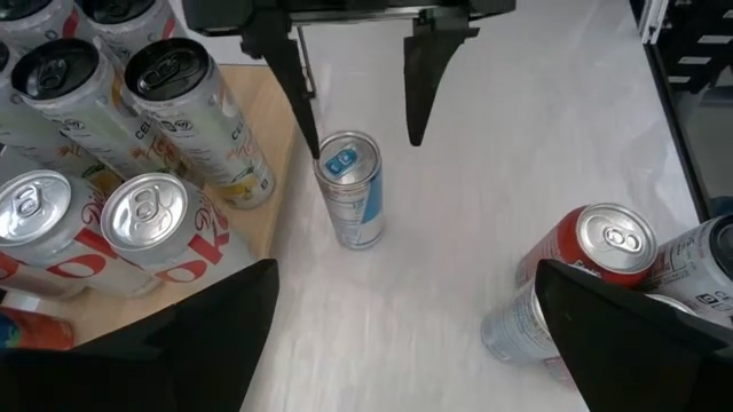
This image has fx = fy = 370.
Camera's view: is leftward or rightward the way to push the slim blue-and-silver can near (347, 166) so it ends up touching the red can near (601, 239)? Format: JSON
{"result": "rightward"}
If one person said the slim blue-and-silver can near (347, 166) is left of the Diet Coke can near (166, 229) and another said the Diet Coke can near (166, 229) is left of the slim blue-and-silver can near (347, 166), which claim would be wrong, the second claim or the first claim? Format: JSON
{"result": "the first claim"}
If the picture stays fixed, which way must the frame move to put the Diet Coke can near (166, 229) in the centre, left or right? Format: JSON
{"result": "left"}
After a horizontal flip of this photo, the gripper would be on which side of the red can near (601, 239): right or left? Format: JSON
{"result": "right"}
